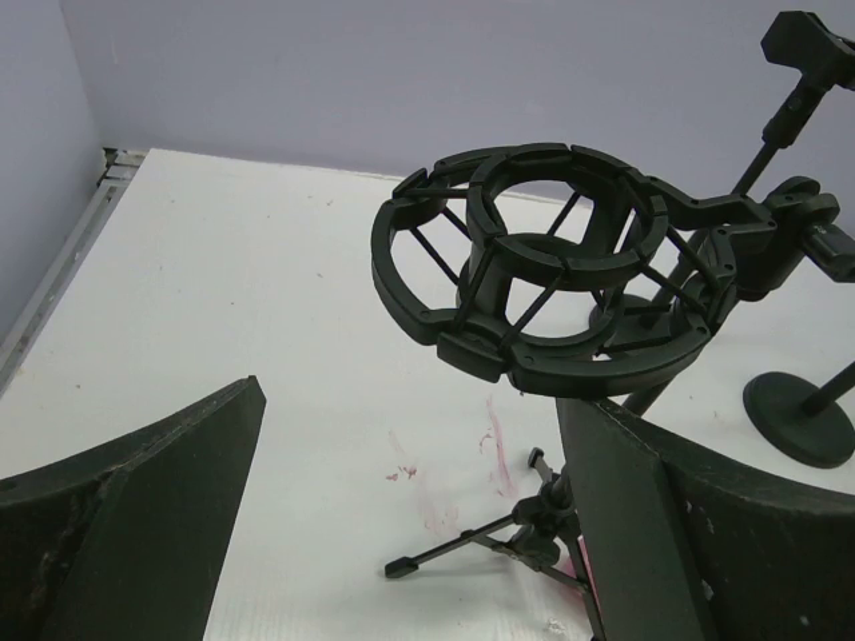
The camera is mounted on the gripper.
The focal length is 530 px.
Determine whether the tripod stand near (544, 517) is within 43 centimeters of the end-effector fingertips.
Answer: Yes
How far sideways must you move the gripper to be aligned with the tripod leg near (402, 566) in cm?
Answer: Left by 1.3 centimeters
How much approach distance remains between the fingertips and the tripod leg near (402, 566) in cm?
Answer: Roughly 2.0 centimeters
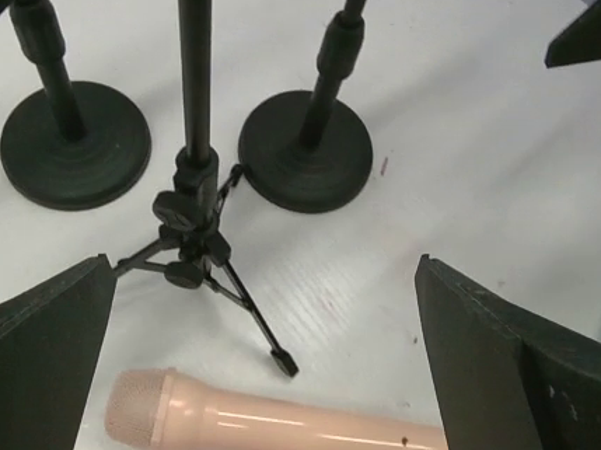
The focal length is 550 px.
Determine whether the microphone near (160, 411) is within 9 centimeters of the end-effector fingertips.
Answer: No
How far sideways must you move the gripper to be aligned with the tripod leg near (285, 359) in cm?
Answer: Right by 0.5 centimeters
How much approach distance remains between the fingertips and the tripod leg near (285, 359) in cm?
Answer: Roughly 7.1 centimeters
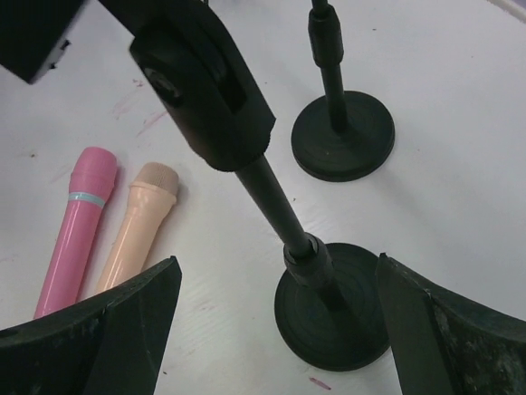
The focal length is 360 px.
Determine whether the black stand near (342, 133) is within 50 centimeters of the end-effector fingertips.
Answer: Yes
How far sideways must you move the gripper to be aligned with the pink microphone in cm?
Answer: Left by 21.6 centimeters
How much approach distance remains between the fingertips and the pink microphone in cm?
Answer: Roughly 21.6 centimeters
